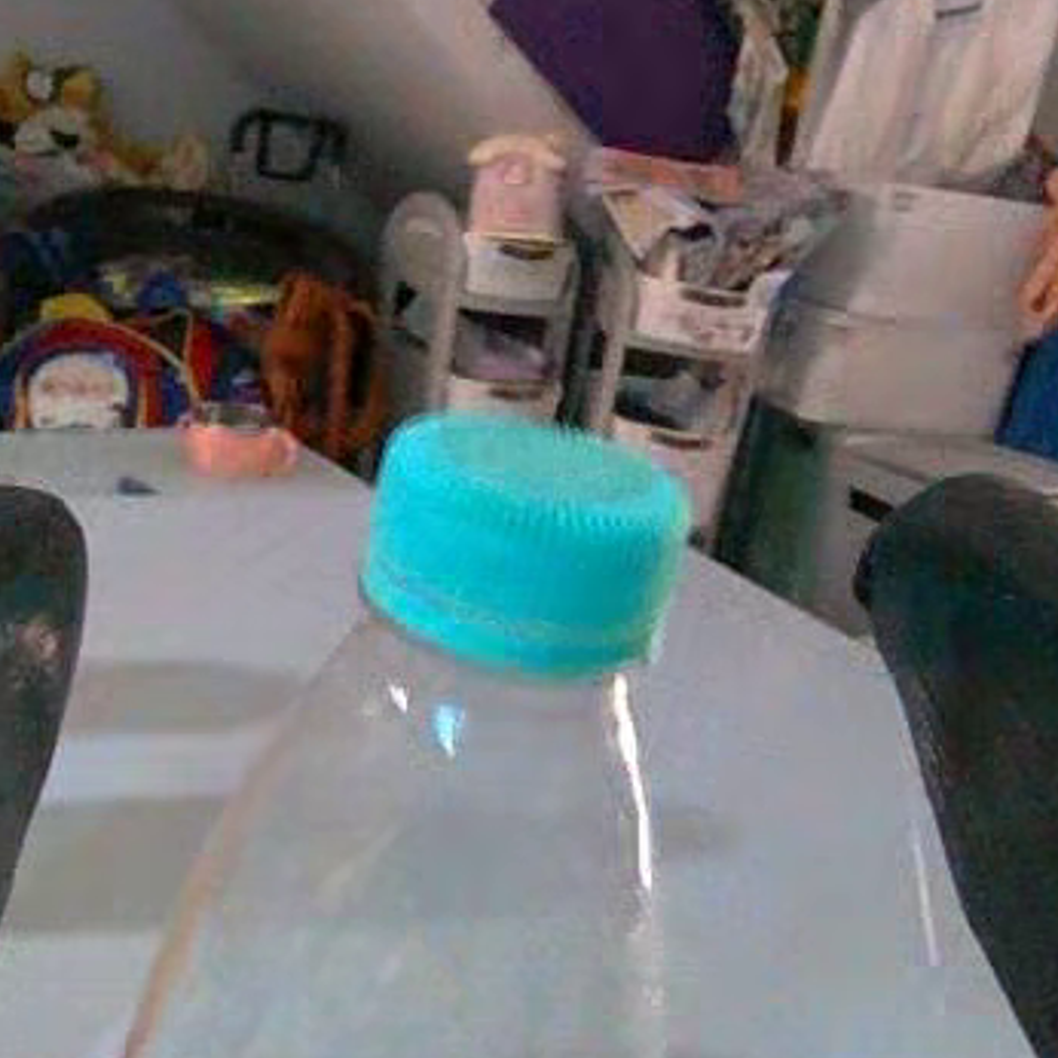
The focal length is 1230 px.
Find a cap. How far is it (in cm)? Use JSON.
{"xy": [524, 545], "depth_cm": 9.9}
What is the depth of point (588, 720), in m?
0.111
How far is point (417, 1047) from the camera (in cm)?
11.1
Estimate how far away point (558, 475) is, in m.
0.105
